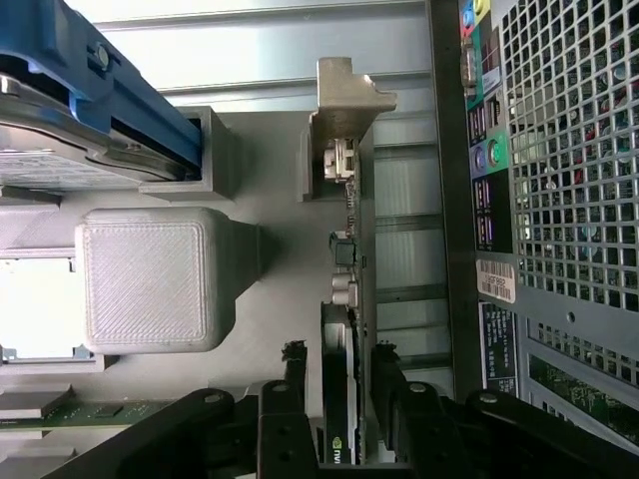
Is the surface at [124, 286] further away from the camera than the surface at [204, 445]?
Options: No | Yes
No
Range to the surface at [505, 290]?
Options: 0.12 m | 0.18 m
0.18 m
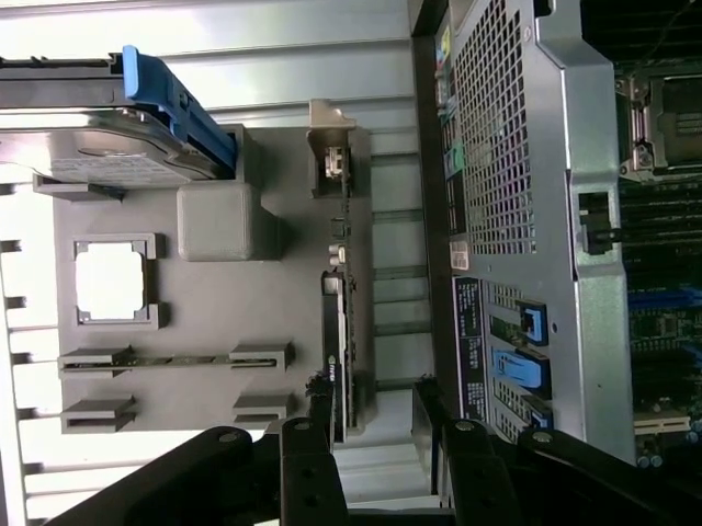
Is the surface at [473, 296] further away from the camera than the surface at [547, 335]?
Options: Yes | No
Yes
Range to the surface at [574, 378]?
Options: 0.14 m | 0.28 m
0.14 m
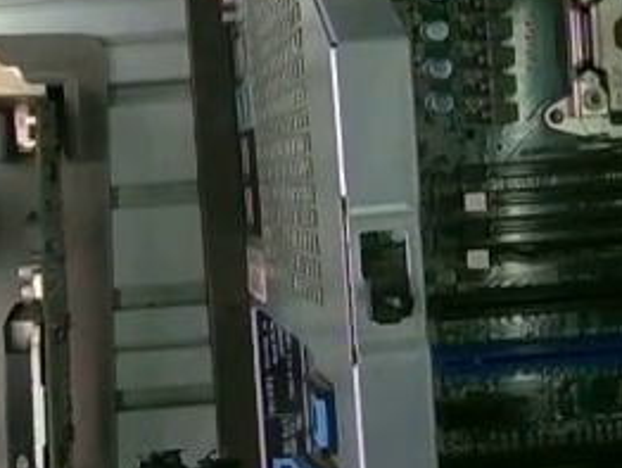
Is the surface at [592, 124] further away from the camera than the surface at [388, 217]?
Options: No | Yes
Yes
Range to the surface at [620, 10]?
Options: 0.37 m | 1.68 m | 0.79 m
0.37 m
